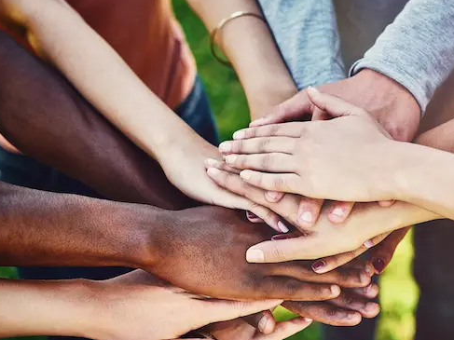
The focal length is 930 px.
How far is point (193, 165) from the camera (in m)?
0.764
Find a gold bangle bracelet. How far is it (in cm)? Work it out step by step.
Position in the image: (225, 23)
Edges: (211, 53), (245, 11)
Span in pixels = √((245 − 211)² + (53 − 11)²) = 54 px
Physical span ≈ 4.8 cm
Depth = focal length × physical span ÷ span in pixels = 930 × 4.8 ÷ 54 = 82.7 cm
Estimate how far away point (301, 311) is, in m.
0.770
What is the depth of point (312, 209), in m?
0.710
